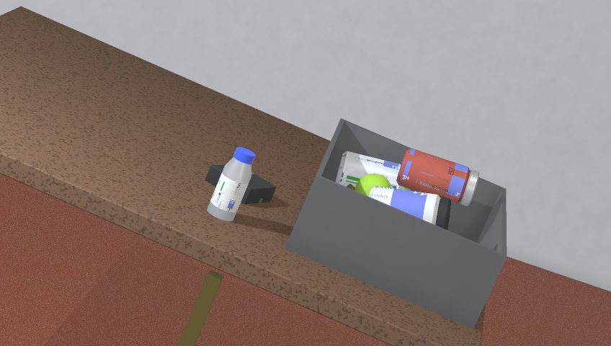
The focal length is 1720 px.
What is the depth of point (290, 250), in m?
2.52
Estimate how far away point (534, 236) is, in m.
6.54
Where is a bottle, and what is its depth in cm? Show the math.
Location: (232, 185)
Edge pixels: (218, 217), (246, 149)
Span in pixels = √((246 − 218)² + (217 − 149)²) = 74 px
True span ≈ 10.9 cm
Depth = focal length × true span ÷ span in pixels = 1720 × 10.9 ÷ 74 = 253.4 cm
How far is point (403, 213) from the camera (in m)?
2.49
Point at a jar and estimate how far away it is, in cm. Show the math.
Location: (437, 176)
Edge pixels: (401, 165), (474, 189)
Span in pixels = √((474 − 401)² + (189 − 165)²) = 77 px
True span ≈ 12.2 cm
Depth = focal length × true span ÷ span in pixels = 1720 × 12.2 ÷ 77 = 272.5 cm
